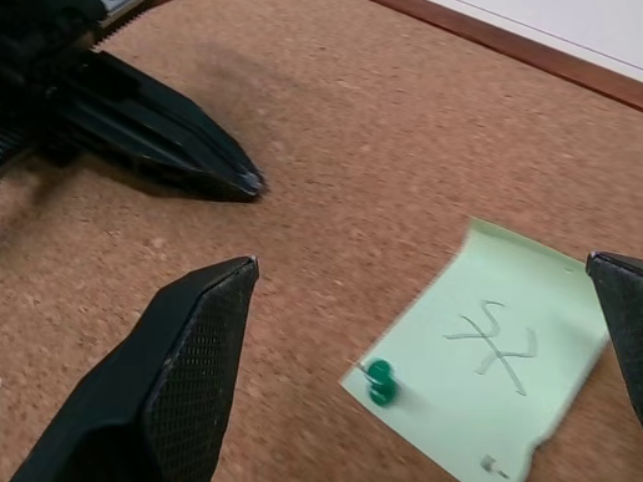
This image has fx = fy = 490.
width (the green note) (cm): 5.0
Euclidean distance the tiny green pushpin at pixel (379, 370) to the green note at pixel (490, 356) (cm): 3.3
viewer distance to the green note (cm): 13.8
